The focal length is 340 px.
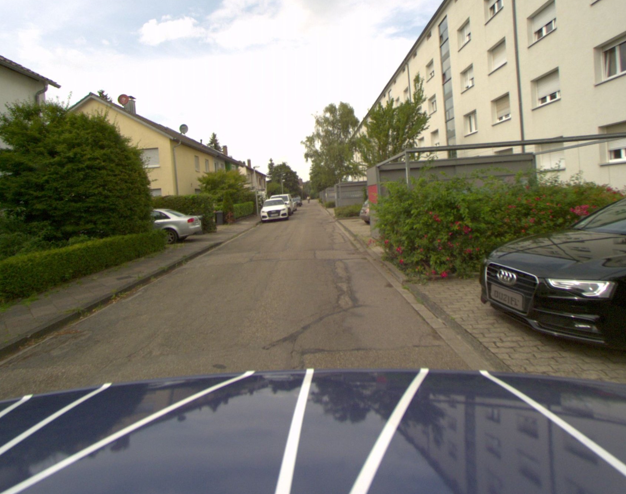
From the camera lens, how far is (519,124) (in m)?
15.7

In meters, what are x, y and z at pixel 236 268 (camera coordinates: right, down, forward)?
(-1.92, 0.50, 8.57)

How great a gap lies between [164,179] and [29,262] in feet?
53.9

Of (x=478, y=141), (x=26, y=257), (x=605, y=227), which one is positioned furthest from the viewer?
(x=478, y=141)

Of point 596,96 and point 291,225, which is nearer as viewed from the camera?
point 596,96

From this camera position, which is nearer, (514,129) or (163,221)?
(163,221)

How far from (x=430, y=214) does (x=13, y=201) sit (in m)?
9.05

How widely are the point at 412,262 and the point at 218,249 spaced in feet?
26.1

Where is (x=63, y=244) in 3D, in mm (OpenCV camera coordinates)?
(-6446, -106, 8722)

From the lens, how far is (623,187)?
36.0ft

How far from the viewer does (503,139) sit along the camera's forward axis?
17.2 meters

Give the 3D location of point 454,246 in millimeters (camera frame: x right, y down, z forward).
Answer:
(2637, -35, 6399)

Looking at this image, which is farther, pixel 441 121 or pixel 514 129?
pixel 441 121

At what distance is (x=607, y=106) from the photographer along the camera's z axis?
10916 millimetres

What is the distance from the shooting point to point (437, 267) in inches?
230

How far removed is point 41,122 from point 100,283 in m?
4.32

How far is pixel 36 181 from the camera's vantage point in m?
7.54

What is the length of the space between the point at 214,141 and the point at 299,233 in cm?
6669

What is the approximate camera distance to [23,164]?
7.50m

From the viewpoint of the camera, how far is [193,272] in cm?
863

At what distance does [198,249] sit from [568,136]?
48.2 ft

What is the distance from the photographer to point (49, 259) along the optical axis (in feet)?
22.2

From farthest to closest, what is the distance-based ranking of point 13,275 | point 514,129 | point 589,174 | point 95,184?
point 514,129
point 589,174
point 95,184
point 13,275
